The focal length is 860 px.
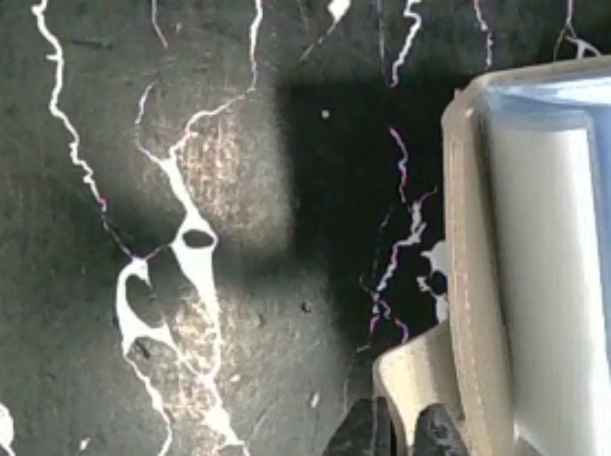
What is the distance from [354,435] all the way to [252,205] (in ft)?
0.338

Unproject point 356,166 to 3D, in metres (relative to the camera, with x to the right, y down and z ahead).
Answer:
(0.013, -0.015, 0.221)

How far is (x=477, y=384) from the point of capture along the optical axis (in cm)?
16.6

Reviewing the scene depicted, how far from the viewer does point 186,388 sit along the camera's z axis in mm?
219

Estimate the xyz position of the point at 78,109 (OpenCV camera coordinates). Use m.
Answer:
(-0.049, -0.026, 0.200)

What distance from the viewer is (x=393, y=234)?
0.749ft

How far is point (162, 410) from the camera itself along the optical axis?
0.218 meters

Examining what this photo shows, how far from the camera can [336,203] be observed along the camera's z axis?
222mm

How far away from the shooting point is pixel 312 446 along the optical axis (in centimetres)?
23.3

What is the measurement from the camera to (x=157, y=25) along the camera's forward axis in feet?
0.661

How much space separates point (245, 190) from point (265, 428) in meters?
0.064

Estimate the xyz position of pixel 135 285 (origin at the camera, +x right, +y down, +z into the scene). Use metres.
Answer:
(-0.040, 0.014, 0.210)

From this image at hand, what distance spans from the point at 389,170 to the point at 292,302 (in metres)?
0.042

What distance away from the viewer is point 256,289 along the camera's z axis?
0.720 ft

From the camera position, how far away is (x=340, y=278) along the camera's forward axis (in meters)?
0.226

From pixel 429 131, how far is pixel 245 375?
0.079 meters
